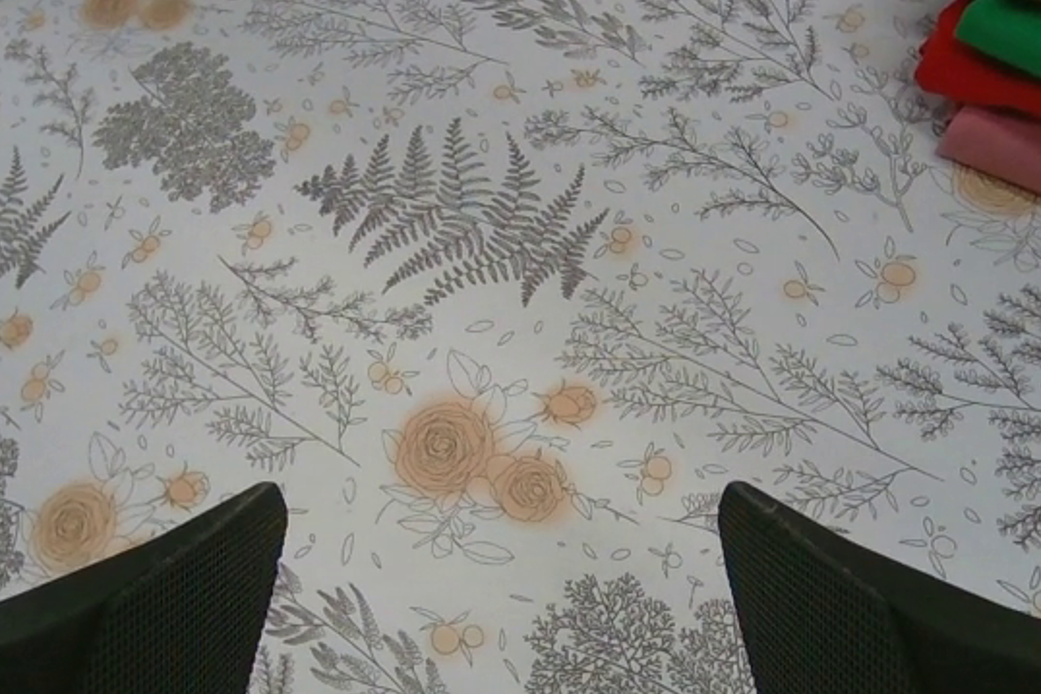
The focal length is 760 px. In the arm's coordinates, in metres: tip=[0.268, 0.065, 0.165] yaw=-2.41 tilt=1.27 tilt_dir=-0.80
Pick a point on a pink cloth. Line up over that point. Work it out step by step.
Pink cloth: at (1020, 151)
Where the gripper would land: (568, 607)
Offset right in the picture ≈ 0.192 m
Offset up in the picture ≈ 0.172 m
Picture right, in the arm's axes = (cos(yaw), sin(yaw)) = (cos(-2.41), sin(-2.41)) = (-0.744, -0.668)
Picture up, in the arm's axes = (-sin(yaw), cos(yaw)) = (0.668, -0.744)
Move = offset right × picture right + offset up × picture up = 0.192 × (-0.744, -0.668) + 0.172 × (0.668, -0.744) = (-0.028, -0.256) m
Target = tip + move = (0.268, 0.065) + (-0.028, -0.256) = (0.240, -0.191) m
Distance to move = √((-0.028)² + (-0.256)²) = 0.258 m
Lined up before moving (within 0.02 m)? 0.258 ≥ 0.02, so no
